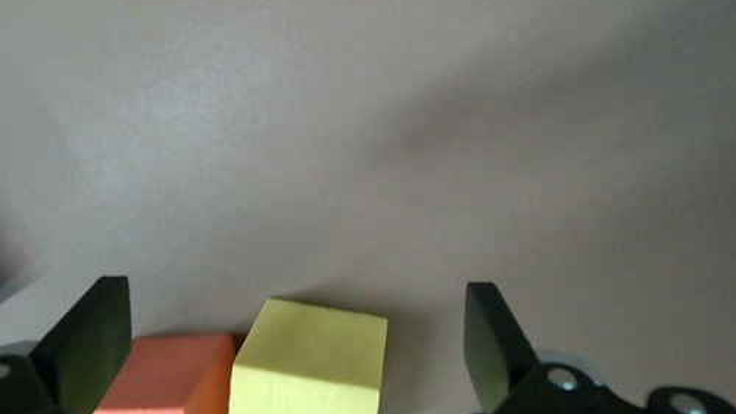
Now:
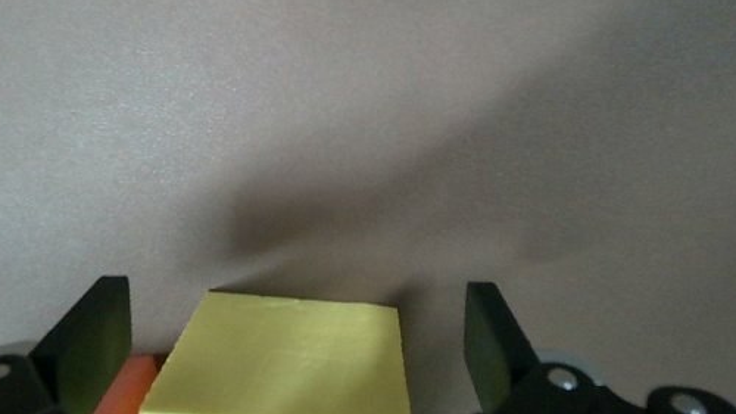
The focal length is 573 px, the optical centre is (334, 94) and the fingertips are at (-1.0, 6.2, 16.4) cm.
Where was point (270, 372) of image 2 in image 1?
[305, 350]
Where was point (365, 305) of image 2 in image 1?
[368, 315]
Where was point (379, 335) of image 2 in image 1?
[373, 334]
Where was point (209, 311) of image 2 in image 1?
[270, 311]
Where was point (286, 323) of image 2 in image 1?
[318, 322]
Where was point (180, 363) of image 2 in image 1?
[253, 340]
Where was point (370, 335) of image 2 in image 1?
[368, 334]
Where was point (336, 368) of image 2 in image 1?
[343, 352]
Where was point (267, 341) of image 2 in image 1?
[305, 332]
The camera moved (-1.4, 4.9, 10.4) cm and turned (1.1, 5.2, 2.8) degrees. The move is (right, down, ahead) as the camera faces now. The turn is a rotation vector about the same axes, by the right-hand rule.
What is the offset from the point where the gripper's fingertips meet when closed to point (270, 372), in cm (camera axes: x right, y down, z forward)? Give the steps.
Same point in image 1: (305, 350)
Lens distortion: small
With the camera's turn undone = (305, 350) rotated by (-1.1, -5.2, -2.8) degrees = (265, 368)
Disparity in x = 265 − 270 = -5 px, too small to triangulate
Estimated depth ≈ 14.8 cm
Right of the camera = (x − centre x) × depth / focal length = (270 − 334) × 14.8 / 573 = -1.7 cm
Down from the camera = (y − centre y) × depth / focal length = (372 − 94) × 14.8 / 573 = 7.2 cm
From the fingertips = (right, down, depth) − fingertips = (-1.7, 7.2, 14.8) − (-1.0, 6.2, 16.4) = (-0.7, 1.0, -1.6) cm
Between the fingers? yes
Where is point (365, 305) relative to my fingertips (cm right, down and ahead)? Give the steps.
Same point in image 1: (368, 315)
Lens distortion: small
With the camera's turn undone = (368, 315) rotated by (-1.1, -5.2, -2.8) degrees = (327, 327)
Disparity in x = 327 − 365 = -38 px
Pixels from centre = 327 − 334 = -7 px
Depth = (focal length × move right − pixels from centre × move ahead) / disparity = (573 × (-1.4) − (-7) × 10.4) / (-38) = (-802.2 − (-72.8)) / (-38) = -729.4 / (-38) = 19.2 cm
Right of the camera = (x − centre x) × depth / focal length = (365 − 334) × 19.2 / 573 = 1.0 cm
Down from the camera = (y − centre y) × depth / focal length = (305 − 94) × 19.2 / 573 = 7.1 cm
From the fingertips = (right, down, depth) − fingertips = (1.0, 7.1, 19.2) − (-1.0, 6.2, 16.4) = (2.0, 0.9, 2.8) cm
Between the fingers? no
